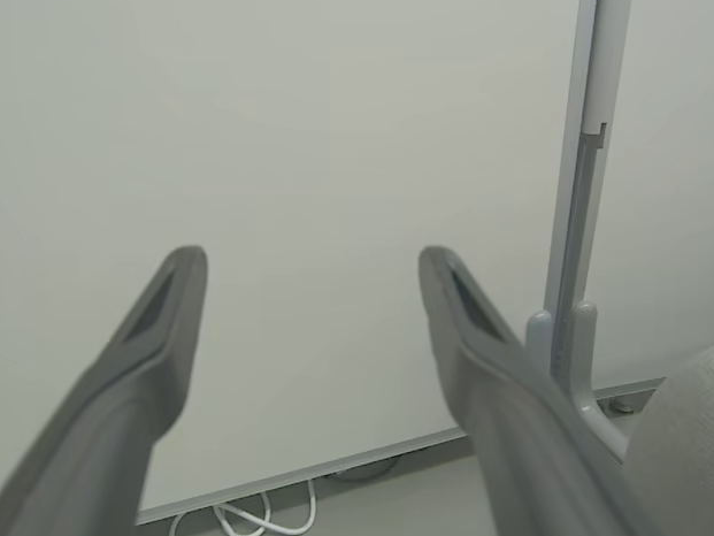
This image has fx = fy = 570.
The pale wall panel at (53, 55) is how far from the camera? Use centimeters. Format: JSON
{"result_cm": 47.8}
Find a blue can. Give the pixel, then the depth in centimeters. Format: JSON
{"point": null, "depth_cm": null}
